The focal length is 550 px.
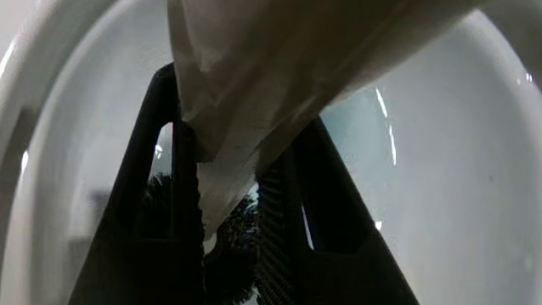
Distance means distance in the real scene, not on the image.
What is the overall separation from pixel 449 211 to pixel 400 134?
0.056m

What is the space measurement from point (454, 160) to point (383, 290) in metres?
0.285

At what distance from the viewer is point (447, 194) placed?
13.99 inches

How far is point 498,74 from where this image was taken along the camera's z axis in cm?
32.1

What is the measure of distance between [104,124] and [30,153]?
58mm

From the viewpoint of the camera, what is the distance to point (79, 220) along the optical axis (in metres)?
0.310

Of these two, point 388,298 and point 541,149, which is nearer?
point 388,298

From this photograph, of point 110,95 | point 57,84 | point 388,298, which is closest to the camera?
point 388,298

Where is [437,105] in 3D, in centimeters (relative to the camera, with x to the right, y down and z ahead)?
(9.8, -2.9, 35.0)

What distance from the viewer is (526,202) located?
0.329m

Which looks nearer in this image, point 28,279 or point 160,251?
point 160,251

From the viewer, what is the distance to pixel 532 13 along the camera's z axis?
0.282m

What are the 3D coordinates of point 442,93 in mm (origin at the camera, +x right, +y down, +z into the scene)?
(99, -36, 344)

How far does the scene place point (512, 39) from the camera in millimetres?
308

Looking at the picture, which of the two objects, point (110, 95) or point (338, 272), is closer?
point (338, 272)

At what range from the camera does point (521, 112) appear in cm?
32.3

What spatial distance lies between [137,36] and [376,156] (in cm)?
18.3

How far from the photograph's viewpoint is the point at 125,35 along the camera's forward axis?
28.9 cm

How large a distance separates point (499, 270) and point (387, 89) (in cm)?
12.1

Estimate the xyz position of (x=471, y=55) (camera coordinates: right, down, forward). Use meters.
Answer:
(0.109, -0.054, 0.322)

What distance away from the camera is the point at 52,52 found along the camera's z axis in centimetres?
23.6

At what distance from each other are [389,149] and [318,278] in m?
0.309

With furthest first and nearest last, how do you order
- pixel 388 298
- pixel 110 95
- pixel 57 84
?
pixel 110 95
pixel 57 84
pixel 388 298
